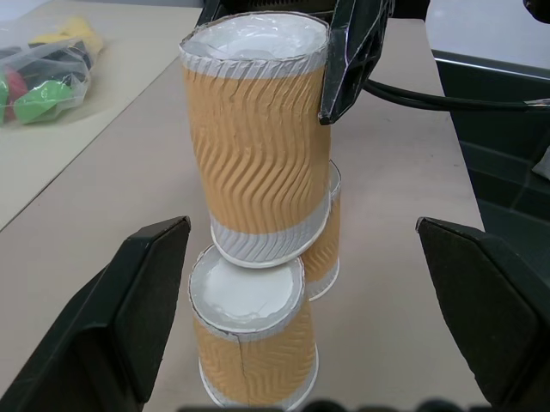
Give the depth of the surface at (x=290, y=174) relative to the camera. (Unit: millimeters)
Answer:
123
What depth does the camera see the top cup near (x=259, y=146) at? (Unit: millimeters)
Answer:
112
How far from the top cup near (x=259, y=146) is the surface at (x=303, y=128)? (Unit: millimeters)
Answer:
16
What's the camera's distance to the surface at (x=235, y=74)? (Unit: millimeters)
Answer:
100
